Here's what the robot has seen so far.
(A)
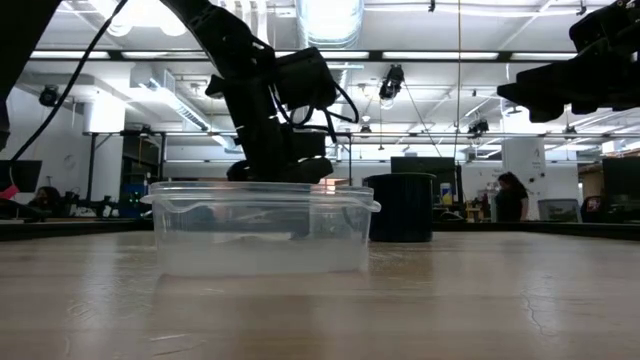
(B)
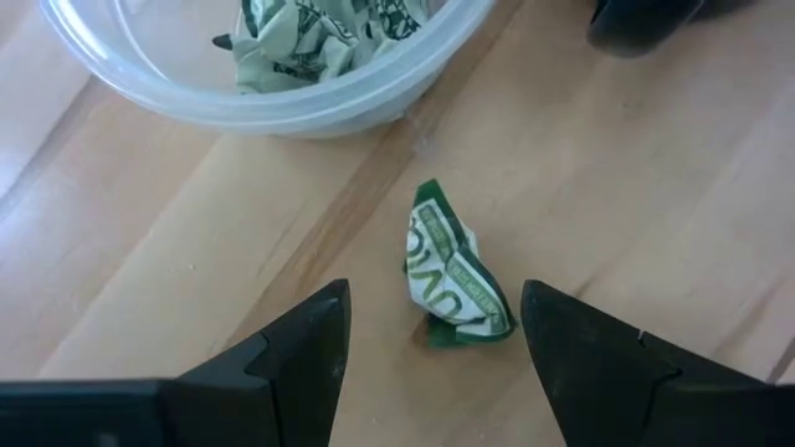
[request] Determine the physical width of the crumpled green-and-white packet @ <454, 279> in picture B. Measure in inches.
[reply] In reality, the crumpled green-and-white packet @ <454, 279> in picture B is 0.9 inches wide.
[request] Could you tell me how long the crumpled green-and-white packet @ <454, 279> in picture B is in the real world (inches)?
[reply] The length of the crumpled green-and-white packet @ <454, 279> in picture B is about 1.8 inches.
